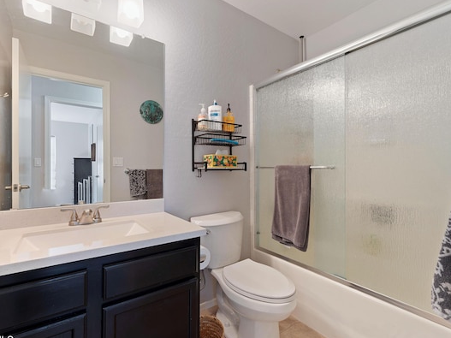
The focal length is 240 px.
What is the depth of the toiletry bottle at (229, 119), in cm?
175.9
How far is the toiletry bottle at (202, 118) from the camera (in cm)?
162.8
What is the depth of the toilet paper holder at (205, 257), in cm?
146.6
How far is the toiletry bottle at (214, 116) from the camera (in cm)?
165.0
